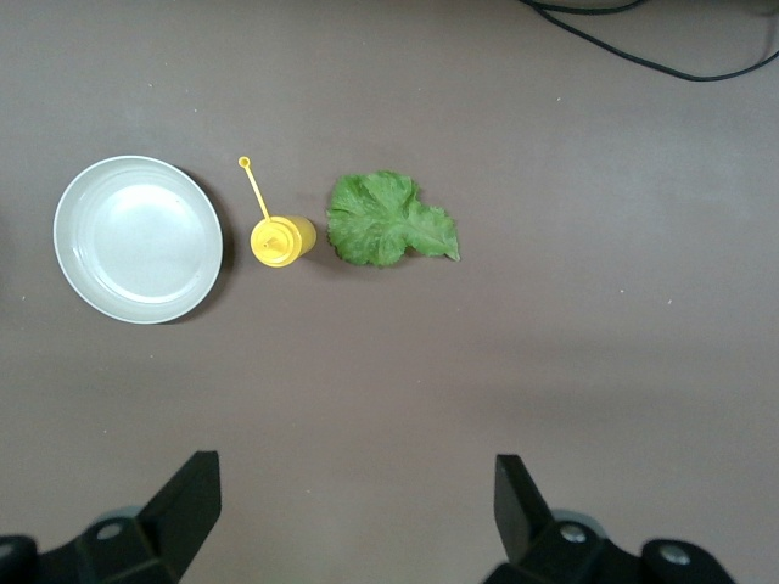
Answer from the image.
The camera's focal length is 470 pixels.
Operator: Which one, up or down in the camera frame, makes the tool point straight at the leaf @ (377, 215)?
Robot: Up
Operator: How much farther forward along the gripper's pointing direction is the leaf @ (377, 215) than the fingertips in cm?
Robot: 41.9 centimetres
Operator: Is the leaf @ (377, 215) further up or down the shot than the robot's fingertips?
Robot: Up
